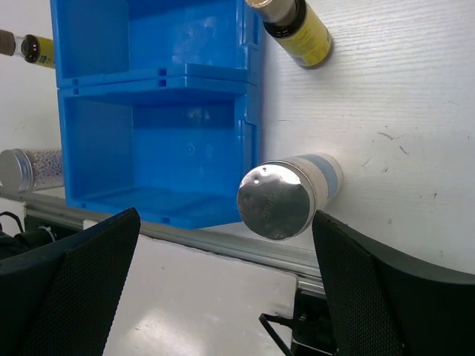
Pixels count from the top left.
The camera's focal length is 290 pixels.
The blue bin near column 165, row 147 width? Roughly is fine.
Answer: 15 centimetres
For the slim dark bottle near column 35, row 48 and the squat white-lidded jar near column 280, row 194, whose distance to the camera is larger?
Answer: The slim dark bottle
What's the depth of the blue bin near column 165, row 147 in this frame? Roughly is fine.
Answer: 43 centimetres
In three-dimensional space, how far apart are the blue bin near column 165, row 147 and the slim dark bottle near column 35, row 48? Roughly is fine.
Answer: 21 centimetres
